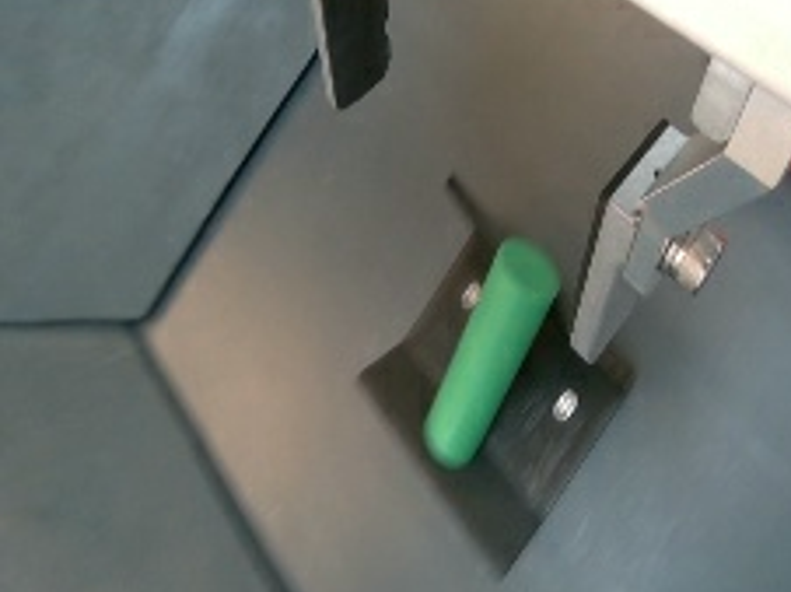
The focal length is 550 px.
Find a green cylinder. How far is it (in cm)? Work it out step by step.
Location: (519, 285)
Endpoints: (461, 341), (517, 369)
Span in pixels = √((517 − 461)² + (369 − 341)²) = 63 px
Real span ≈ 3.0 cm
Depth = focal length × real span / span in pixels = 550 × 3.0 / 63 = 26.2 cm
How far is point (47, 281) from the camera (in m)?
0.401
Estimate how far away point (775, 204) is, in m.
0.307
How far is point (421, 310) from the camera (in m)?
0.361
